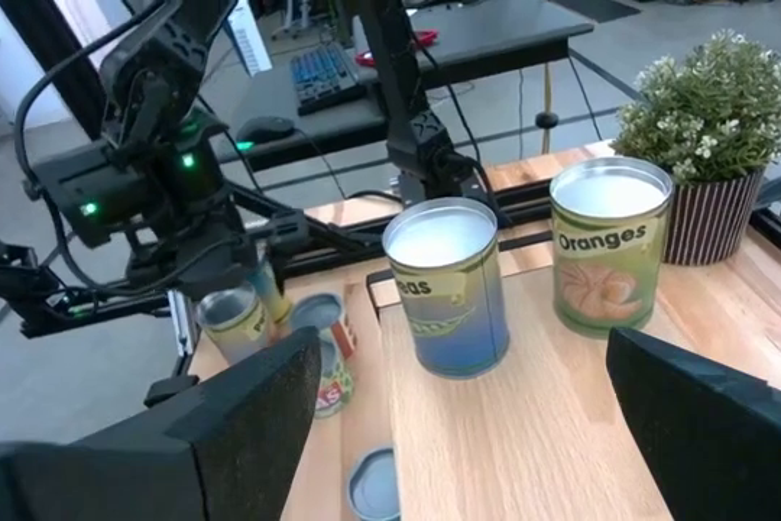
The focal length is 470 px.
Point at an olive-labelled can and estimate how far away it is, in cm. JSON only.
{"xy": [612, 190], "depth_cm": 27.6}
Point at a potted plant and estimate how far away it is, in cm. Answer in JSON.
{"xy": [706, 128], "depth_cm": 45.4}
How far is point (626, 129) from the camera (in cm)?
51.6
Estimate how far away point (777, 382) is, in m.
0.420
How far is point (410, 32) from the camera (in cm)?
51.7
